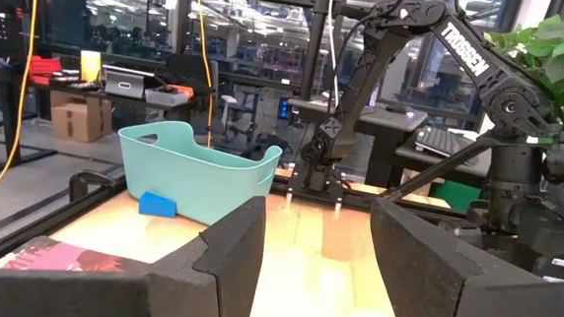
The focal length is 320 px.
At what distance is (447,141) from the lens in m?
1.084

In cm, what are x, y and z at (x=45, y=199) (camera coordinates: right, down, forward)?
(-154.3, 26.7, 210.4)

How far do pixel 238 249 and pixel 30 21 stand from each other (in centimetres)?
247.9

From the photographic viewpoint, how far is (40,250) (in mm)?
398

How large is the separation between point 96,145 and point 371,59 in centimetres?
331.2

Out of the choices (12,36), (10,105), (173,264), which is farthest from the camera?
(10,105)

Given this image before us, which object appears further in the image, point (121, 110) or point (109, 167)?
point (121, 110)

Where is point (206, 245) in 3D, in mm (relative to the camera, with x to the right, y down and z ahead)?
(-17, 19, 71)

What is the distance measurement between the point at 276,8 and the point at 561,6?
10.039 feet

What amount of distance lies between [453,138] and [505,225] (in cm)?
81.5

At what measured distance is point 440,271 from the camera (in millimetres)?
64

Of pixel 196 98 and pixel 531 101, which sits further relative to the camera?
pixel 196 98

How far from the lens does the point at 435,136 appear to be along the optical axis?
3.725 ft

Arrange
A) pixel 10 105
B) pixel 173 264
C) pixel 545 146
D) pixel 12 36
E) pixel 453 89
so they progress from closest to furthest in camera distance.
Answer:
pixel 173 264
pixel 545 146
pixel 12 36
pixel 10 105
pixel 453 89

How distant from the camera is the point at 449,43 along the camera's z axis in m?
0.473

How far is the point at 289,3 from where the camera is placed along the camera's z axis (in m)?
3.195

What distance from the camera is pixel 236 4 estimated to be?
3286 millimetres

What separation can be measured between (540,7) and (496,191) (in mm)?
3120

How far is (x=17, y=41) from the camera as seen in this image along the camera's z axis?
6.000ft

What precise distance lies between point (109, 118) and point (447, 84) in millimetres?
3578

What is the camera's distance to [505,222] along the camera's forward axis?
1.376 feet

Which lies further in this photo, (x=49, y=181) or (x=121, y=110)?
(x=121, y=110)

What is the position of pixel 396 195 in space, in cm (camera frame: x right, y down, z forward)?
(24.7, 7.9, 67.7)
